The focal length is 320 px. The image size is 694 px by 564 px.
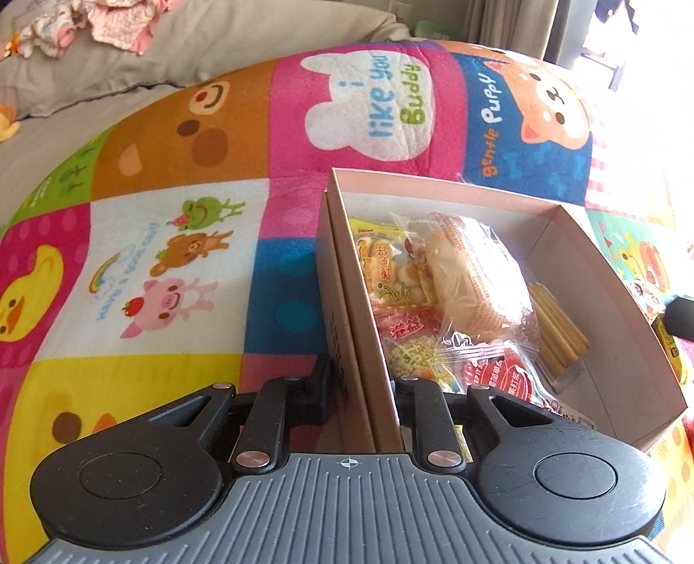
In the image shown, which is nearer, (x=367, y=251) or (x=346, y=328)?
(x=346, y=328)

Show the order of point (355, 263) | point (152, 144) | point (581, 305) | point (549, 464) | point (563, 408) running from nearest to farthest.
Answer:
point (549, 464), point (355, 263), point (563, 408), point (581, 305), point (152, 144)

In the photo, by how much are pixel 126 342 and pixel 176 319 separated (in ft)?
0.126

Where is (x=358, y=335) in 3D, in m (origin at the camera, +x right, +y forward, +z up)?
(0.004, 0.112, -0.017)

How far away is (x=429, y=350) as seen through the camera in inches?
6.28

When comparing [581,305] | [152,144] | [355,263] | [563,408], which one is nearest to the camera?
[355,263]

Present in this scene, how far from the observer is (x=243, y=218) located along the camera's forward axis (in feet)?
0.853

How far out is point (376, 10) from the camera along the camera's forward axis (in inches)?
25.62

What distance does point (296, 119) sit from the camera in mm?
276

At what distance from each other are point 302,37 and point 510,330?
2.863 feet

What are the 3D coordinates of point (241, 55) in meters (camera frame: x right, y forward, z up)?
(-0.288, 0.673, 0.618)

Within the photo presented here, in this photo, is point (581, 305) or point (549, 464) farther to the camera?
point (581, 305)

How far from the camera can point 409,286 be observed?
182mm

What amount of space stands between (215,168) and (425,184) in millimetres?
197

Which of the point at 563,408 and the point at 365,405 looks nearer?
the point at 365,405

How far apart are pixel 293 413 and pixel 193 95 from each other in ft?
1.077

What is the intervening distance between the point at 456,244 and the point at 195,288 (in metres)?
0.166

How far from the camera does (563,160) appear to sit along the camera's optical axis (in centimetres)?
31.6

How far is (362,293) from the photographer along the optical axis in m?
0.113

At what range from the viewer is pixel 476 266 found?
0.160 meters

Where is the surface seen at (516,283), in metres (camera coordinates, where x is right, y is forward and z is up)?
(0.098, 0.171, 0.002)

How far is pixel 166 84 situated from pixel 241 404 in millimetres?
984

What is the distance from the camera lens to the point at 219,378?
0.155 metres
